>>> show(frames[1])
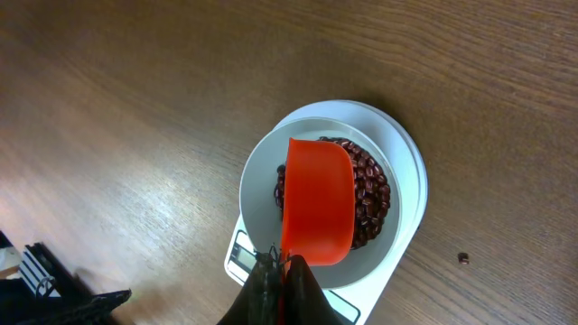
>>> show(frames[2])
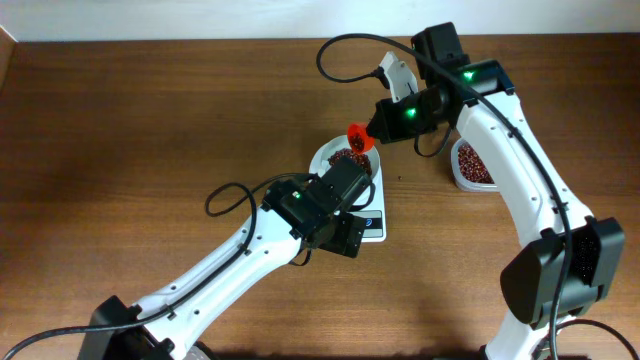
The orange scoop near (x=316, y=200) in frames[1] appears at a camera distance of 0.11 m.
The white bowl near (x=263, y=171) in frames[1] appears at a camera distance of 0.24 m.
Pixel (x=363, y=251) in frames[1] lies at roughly 0.21 m from the camera.
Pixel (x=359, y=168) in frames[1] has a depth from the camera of 0.22 m.
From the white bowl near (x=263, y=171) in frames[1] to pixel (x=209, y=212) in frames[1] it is 0.15 m.
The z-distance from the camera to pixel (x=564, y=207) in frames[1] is 0.21 m.
